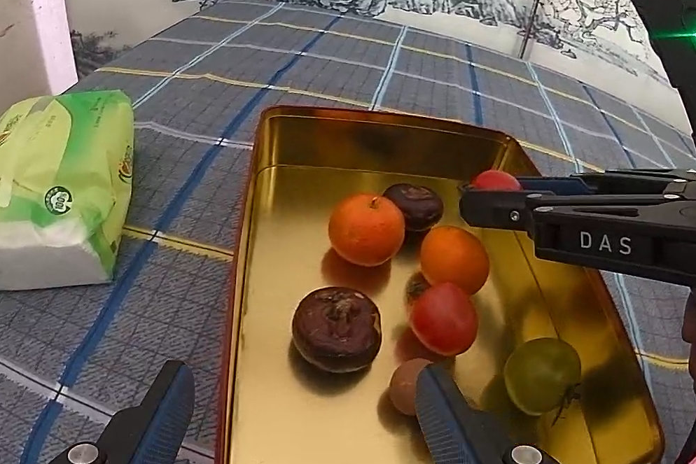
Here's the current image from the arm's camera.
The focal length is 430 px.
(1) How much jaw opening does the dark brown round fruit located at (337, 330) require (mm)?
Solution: 39
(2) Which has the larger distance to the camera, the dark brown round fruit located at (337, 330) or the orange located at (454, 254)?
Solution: orange
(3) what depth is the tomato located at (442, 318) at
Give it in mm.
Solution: 187
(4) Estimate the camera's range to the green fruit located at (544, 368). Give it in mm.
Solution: 165
